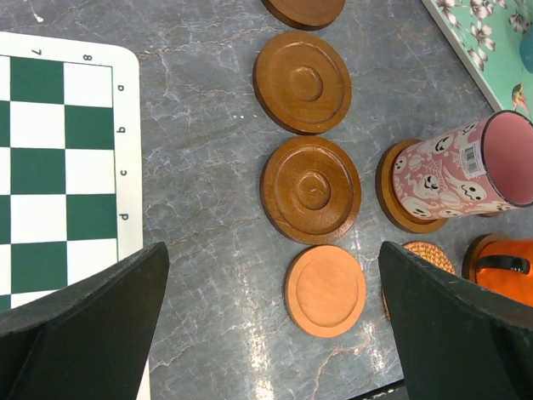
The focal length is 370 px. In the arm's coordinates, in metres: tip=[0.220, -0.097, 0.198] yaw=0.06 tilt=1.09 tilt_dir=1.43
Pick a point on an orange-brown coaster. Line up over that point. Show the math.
Orange-brown coaster: pixel (326, 290)
Going straight down, the gripper lands at: (195, 260)
Offset right in the picture ≈ 0.128 m
Offset up in the picture ≈ -0.029 m
Picture right, in the arm's axes = (cos(yaw), sin(yaw)) = (cos(0.06), sin(0.06)) = (0.998, 0.060)
Picture up, in the arm's axes = (-sin(yaw), cos(yaw)) = (-0.060, 0.998)
Move = offset right × picture right + offset up × picture up = 0.128 × (0.998, 0.060) + (-0.029) × (-0.060, 0.998) = (0.129, -0.021) m
Goal = tip + move = (0.220, -0.097) + (0.129, -0.021) = (0.349, -0.118) m
Length of the move = √(0.129² + (-0.021)²) = 0.131 m
Lined up before the move (within 0.02 m)? 0.131 ≥ 0.02, so no
